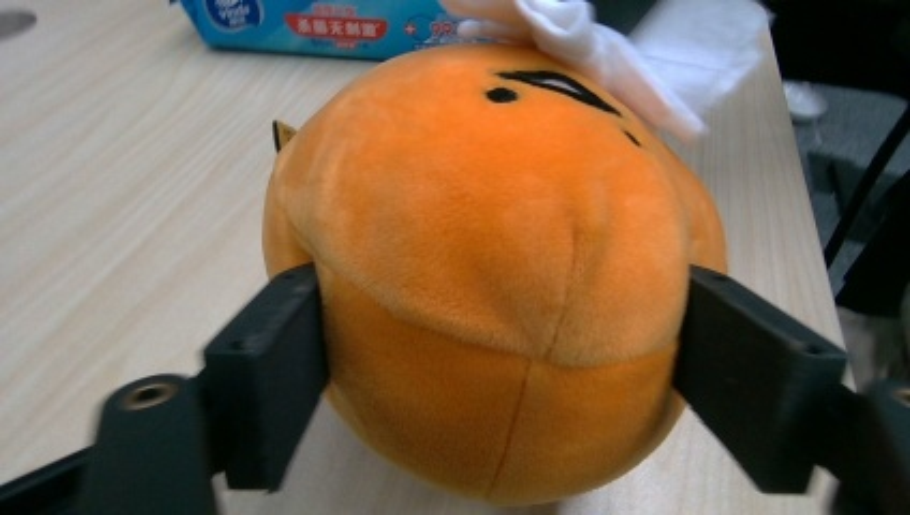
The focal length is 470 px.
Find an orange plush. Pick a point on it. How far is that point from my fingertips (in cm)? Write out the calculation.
Where the fingertips would meet: at (494, 288), depth ~ 11.4 cm
Orange plush: at (501, 219), depth ~ 7.1 cm
Ahead = object depth - fingertip depth = 7.1 - 11.4 = -4.3 cm
Right of the fingertips ~ -0.3 cm
Down from the fingertips ~ -1.3 cm
Distance = sqrt(ahead**2 + right**2 + down**2) = sqrt((-4.3)**2 + (-0.3)**2 + (-1.3)**2) = 4.5 cm
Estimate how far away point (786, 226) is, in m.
0.219
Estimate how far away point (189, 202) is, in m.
0.218
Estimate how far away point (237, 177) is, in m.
0.229
